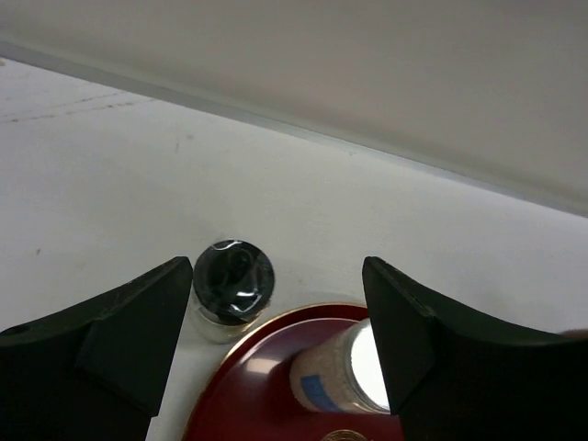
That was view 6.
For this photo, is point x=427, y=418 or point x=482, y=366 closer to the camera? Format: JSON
{"answer": "point x=482, y=366"}

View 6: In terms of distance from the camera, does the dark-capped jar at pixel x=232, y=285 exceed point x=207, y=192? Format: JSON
{"answer": false}

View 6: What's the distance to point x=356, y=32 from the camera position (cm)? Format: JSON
{"answer_cm": 37.0}

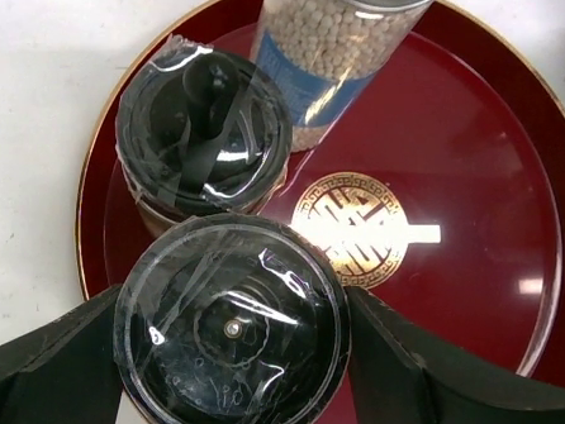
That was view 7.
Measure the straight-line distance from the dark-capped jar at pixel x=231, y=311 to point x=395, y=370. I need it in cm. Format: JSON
{"answer_cm": 5.1}

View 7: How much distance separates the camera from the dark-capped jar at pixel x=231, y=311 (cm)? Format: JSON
{"answer_cm": 12.9}

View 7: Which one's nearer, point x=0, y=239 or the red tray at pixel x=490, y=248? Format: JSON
{"answer": "point x=0, y=239"}

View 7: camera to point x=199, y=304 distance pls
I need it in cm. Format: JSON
{"answer_cm": 12.9}

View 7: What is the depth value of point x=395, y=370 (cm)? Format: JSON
{"answer_cm": 9.1}

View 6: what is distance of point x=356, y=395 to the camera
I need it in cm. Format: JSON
{"answer_cm": 21.9}

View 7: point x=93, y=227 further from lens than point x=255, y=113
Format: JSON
{"answer": true}

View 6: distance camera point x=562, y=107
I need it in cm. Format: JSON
{"answer_cm": 41.7}

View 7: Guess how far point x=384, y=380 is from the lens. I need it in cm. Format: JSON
{"answer_cm": 9.9}

